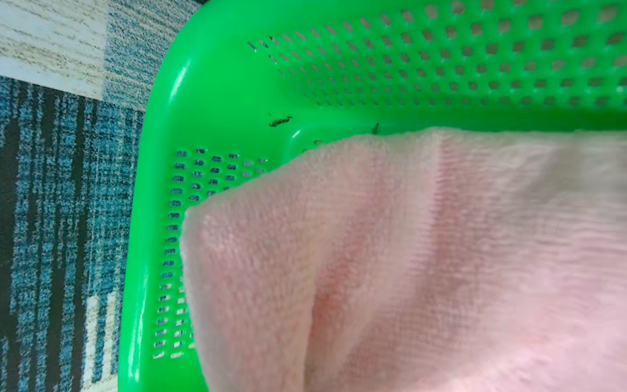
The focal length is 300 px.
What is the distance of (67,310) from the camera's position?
0.650 feet

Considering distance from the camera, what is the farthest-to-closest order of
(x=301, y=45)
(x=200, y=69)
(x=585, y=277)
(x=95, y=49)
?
(x=95, y=49)
(x=200, y=69)
(x=301, y=45)
(x=585, y=277)

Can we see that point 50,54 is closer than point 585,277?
No

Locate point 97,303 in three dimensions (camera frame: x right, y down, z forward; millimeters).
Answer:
(-172, 80, 216)

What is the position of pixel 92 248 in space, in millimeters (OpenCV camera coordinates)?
(-171, 38, 208)

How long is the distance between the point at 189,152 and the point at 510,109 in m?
0.16

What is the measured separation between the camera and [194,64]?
0.15 m

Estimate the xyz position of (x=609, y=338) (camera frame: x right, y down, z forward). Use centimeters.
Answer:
(7.7, 3.5, 9.2)

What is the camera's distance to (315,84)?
15.9 centimetres

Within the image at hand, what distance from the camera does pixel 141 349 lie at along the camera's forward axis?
0.575ft

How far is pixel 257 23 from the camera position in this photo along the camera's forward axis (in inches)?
4.94

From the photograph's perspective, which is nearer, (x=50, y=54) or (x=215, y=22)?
(x=215, y=22)

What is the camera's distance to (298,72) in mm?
152

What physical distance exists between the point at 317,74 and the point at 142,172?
4.45 inches

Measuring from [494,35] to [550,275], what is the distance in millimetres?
70

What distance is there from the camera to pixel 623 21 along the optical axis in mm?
91

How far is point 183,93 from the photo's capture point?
15.8 centimetres

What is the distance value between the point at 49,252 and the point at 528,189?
0.27 meters

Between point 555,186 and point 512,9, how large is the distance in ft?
0.17

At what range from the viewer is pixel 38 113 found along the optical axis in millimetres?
171

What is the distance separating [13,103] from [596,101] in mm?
288

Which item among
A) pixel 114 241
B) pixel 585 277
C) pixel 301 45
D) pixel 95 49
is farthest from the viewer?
pixel 114 241

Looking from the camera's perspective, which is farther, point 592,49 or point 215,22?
point 215,22
